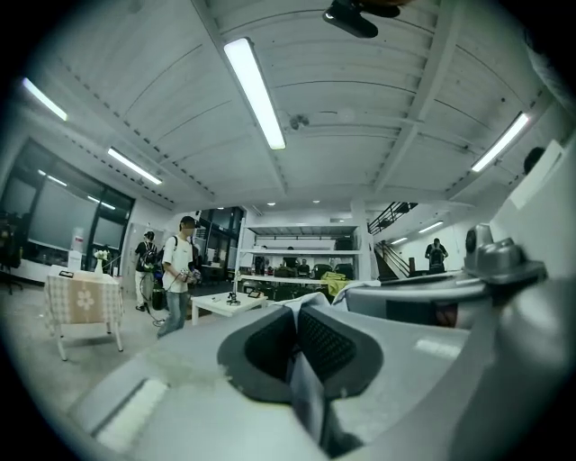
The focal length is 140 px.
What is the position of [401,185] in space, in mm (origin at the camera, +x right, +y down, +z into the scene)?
(2216, -994, 2195)

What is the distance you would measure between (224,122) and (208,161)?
0.903m

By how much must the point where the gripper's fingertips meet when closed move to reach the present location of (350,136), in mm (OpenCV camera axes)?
(762, -1331, 1350)

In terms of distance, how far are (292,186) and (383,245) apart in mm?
5328

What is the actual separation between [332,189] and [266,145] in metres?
1.524

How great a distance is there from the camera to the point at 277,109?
1.193 m

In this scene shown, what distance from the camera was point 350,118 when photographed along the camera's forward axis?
100.4cm

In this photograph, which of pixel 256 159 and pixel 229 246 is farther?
pixel 229 246

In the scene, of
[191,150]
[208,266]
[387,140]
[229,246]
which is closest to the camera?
[387,140]

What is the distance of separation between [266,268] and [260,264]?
0.477 feet

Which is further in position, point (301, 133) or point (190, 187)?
point (190, 187)

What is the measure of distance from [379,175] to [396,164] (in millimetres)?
493

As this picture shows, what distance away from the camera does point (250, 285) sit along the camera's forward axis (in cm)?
209.4

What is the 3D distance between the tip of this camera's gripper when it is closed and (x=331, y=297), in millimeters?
1945

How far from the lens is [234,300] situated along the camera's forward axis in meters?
1.203

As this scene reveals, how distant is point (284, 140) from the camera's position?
1307 mm

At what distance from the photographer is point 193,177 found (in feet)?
7.841

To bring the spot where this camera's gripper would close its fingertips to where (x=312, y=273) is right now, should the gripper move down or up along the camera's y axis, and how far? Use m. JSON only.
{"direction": "down", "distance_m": 0.516}

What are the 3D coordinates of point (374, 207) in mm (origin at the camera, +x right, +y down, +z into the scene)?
(4023, -1300, 5888)

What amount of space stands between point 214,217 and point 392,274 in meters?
7.865

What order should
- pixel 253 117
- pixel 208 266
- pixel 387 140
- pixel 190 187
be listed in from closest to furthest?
1. pixel 253 117
2. pixel 387 140
3. pixel 190 187
4. pixel 208 266

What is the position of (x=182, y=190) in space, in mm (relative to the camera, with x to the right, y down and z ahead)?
(-2790, -1129, 2841)

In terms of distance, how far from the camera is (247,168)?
2.216 meters

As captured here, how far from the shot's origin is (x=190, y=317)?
6.349ft

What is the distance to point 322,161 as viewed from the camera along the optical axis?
197.9 centimetres

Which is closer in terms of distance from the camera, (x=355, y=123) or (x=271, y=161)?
(x=355, y=123)

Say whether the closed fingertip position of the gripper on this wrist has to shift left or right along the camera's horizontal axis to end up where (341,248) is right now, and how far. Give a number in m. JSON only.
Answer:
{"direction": "right", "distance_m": 0.728}
